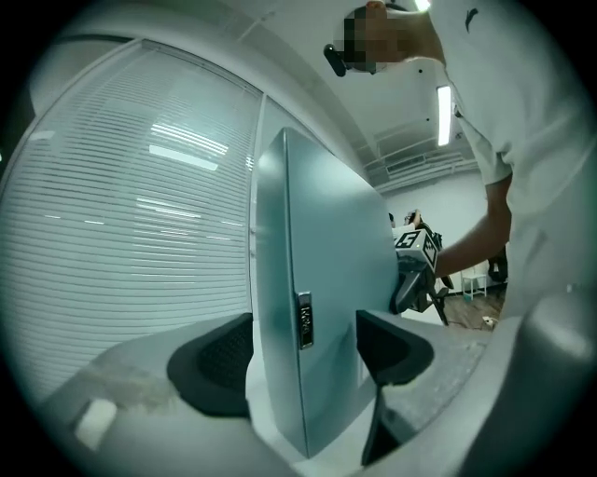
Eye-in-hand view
Q: Between pixel (239,240) and pixel (340,248), which is nearer the lens?
Options: pixel (340,248) | pixel (239,240)
A: pixel (340,248)
Q: distance camera pixel (405,182)
Options: 1513 mm | 2379 mm | 612 mm | 962 mm
A: 2379 mm
Q: Work out whether pixel (197,177) or pixel (350,262) is the more distant one.
Options: pixel (197,177) | pixel (350,262)
A: pixel (197,177)
Q: how far away is pixel (238,355) from the camera in this shot
Options: 22 mm | 60 mm | 100 mm | 36 mm
A: 60 mm
